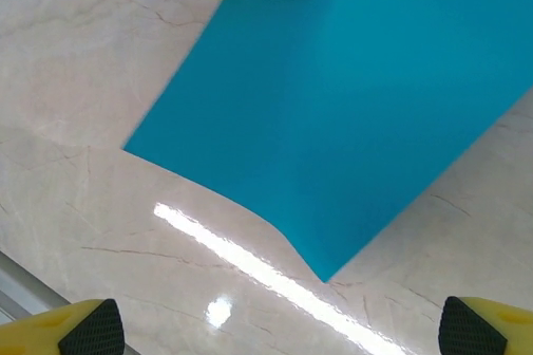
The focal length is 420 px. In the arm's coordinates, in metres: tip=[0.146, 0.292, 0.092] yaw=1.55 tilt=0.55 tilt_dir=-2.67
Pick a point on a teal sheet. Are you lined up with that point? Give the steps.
Teal sheet: pixel (317, 109)
Going straight down, the gripper lands at: (327, 260)
Gap right in the picture ~ 0.001 m
Gap up in the picture ~ 0.053 m
Picture right, in the arm's axes = (cos(yaw), sin(yaw)) = (cos(1.55), sin(1.55)) = (0.021, 1.000)
Picture up, in the arm's axes = (-sin(yaw), cos(yaw)) = (-1.000, 0.021)
Move = gap right * picture right + gap up * picture up = 0.001 * (0.021, 1.000) + 0.053 * (-1.000, 0.021) = (-0.053, 0.002) m
Target = tip + move = (0.146, 0.292) + (-0.053, 0.002) = (0.093, 0.294) m
Length of the move = sqrt((-0.053)**2 + 0.002**2) = 0.053 m
Lined up (within 0.02 m)? 0.053 >= 0.02, so no
